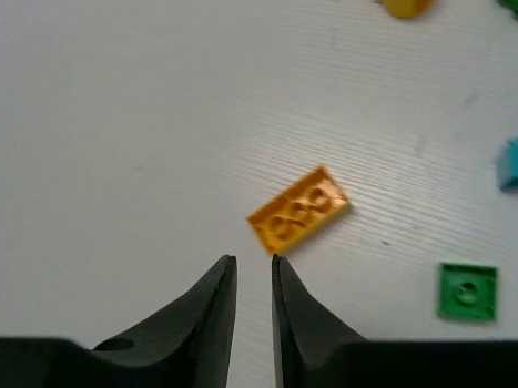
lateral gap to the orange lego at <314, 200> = 3 cm right
